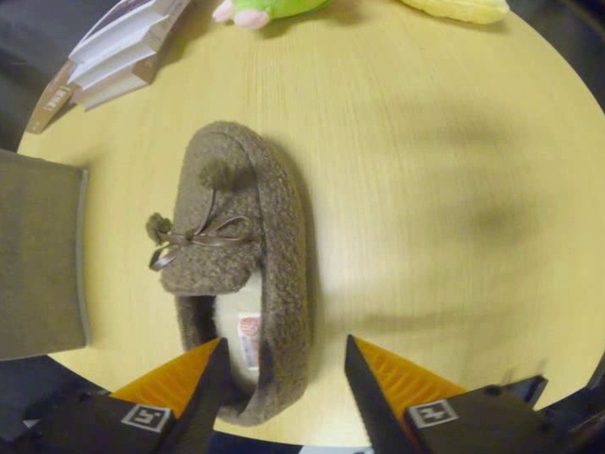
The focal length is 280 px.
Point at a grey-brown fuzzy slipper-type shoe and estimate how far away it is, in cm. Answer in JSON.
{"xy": [229, 258], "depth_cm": 15.0}
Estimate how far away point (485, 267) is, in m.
0.176
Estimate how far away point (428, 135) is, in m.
0.197
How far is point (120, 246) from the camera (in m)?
0.267
